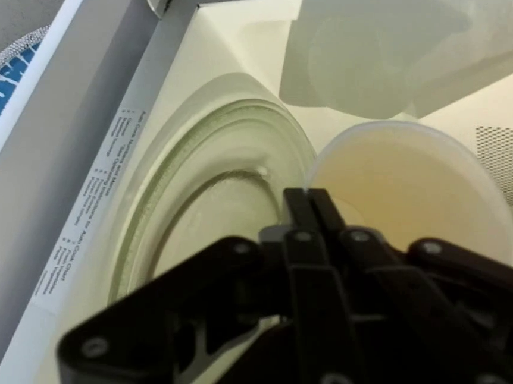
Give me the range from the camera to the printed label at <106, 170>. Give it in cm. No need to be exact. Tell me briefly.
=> Along the camera's viewing axis, the printed label at <106, 170> is 25 cm out.
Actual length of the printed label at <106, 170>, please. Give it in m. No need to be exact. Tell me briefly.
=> The object referred to as the printed label at <106, 170> is roughly 0.12 m long.
